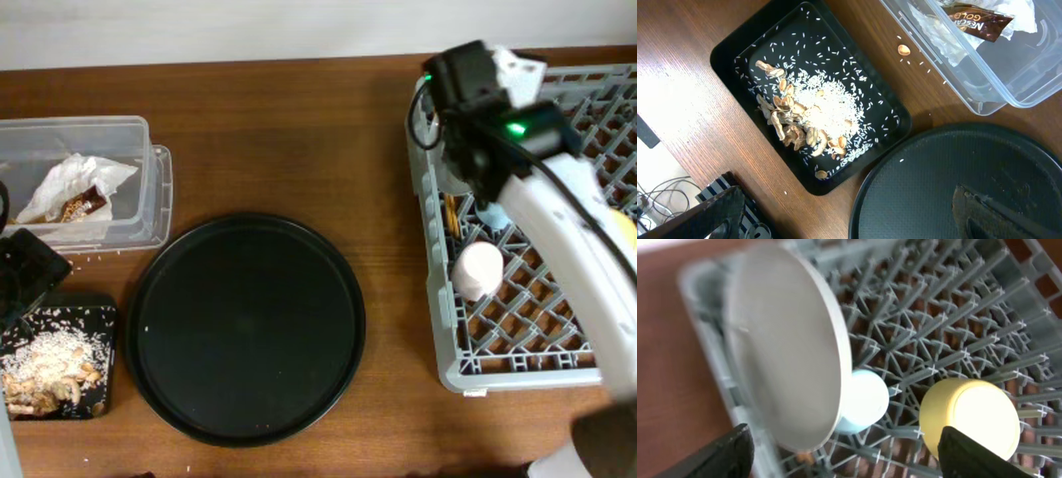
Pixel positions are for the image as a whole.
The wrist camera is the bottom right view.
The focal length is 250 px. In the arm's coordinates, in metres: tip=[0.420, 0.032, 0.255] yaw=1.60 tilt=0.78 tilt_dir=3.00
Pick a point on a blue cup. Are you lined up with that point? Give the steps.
Blue cup: at (867, 401)
Spot straight below the gripper: (821, 435)
Gap right in the image ≈ 0.049 m
Gap up in the image ≈ 0.034 m
Image right, in the arm's axes = (cos(yaw), sin(yaw)) = (cos(1.60), sin(1.60)) = (-0.029, 1.000)
Image up, in the arm's axes = (-sin(yaw), cos(yaw)) = (-1.000, -0.029)
Move = gap right · image right + gap up · image up = 0.049 · (-0.029, 1.000) + 0.034 · (-1.000, -0.029) = (-0.035, 0.048) m
New position = tip + move = (0.420, 0.032) + (-0.035, 0.048) = (0.385, 0.080) m
Length of the move = √((-0.035)² + 0.048²) = 0.059 m
Lined up (within 0.02 m)? 0.059 ≥ 0.02, so no
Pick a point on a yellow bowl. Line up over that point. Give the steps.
Yellow bowl: at (970, 417)
Spot straight below the gripper: (821, 435)
Gap right in the image ≈ 0.177 m
Gap up in the image ≈ 0.020 m
Image right, in the arm's axes = (cos(yaw), sin(yaw)) = (cos(1.60), sin(1.60)) = (-0.029, 1.000)
Image up, in the arm's axes = (-sin(yaw), cos(yaw)) = (-1.000, -0.029)
Move = gap right · image right + gap up · image up = 0.177 · (-0.029, 1.000) + 0.020 · (-1.000, -0.029) = (-0.025, 0.176) m
New position = tip + move = (0.420, 0.032) + (-0.025, 0.176) = (0.395, 0.208) m
Length of the move = √((-0.025)² + 0.176²) = 0.178 m
Lined up to begin with (within 0.02 m)? 0.178 ≥ 0.02, so no
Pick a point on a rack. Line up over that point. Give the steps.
Rack: at (947, 308)
Spot straight below the gripper: (821, 435)
Gap right in the image ≈ 0.220 m
Gap up in the image ≈ 0.207 m
Image right, in the arm's axes = (cos(yaw), sin(yaw)) = (cos(1.60), sin(1.60)) = (-0.029, 1.000)
Image up, in the arm's axes = (-sin(yaw), cos(yaw)) = (-1.000, -0.029)
Move = gap right · image right + gap up · image up = 0.220 · (-0.029, 1.000) + 0.207 · (-1.000, -0.029) = (-0.213, 0.214) m
New position = tip + move = (0.420, 0.032) + (-0.213, 0.214) = (0.207, 0.246) m
Length of the move = √((-0.213)² + 0.214²) = 0.302 m
Lined up to begin with (within 0.02 m)? 0.302 ≥ 0.02, so no
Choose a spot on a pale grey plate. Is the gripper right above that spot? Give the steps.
Pale grey plate: at (781, 339)
Spot straight below the gripper: (821, 435)
Gap right in the image ≈ -0.039 m
Gap up in the image ≈ 0.083 m
Image right, in the arm's axes = (cos(yaw), sin(yaw)) = (cos(1.60), sin(1.60)) = (-0.029, 1.000)
Image up, in the arm's axes = (-sin(yaw), cos(yaw)) = (-1.000, -0.029)
Move = gap right · image right + gap up · image up = -0.039 · (-0.029, 1.000) + 0.083 · (-1.000, -0.029) = (-0.082, -0.041) m
New position = tip + move = (0.420, 0.032) + (-0.082, -0.041) = (0.338, -0.009) m
Length of the move = √((-0.082)² + (-0.041)²) = 0.092 m
Lined up (within 0.02 m)? 0.092 ≥ 0.02, so no
